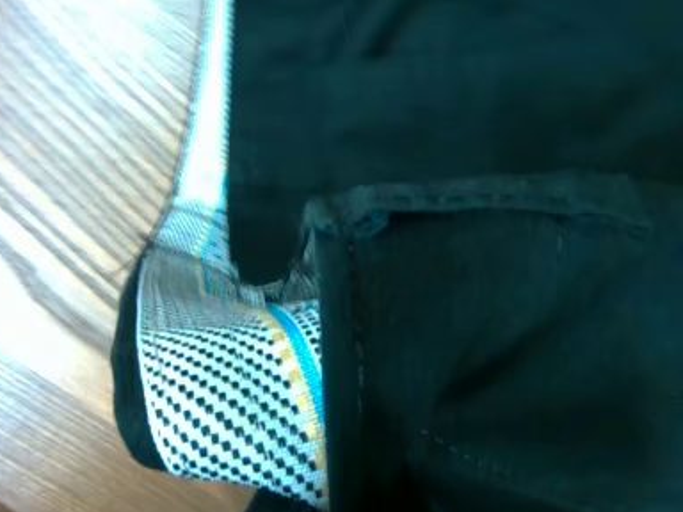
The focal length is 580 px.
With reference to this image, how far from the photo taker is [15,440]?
280 mm

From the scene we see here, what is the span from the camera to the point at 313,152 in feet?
0.913

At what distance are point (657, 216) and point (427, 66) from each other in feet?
0.438

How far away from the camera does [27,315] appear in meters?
0.277

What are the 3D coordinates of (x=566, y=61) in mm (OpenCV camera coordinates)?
(113, -97, 286)

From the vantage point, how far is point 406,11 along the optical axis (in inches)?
10.89

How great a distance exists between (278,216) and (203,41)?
0.092m

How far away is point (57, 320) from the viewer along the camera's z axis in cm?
27.9

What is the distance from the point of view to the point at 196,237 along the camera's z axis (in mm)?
275

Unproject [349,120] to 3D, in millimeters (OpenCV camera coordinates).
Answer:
(4, -66, 279)

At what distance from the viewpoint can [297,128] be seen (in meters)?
0.278

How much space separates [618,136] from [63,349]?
29.5 centimetres

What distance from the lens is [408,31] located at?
27.8 cm

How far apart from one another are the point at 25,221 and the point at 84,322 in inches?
2.18

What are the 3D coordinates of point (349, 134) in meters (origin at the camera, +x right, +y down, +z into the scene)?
(0.004, -0.059, 0.279)

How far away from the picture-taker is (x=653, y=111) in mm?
291

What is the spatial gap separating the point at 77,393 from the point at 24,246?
0.249 feet

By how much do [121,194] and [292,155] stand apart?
85 mm
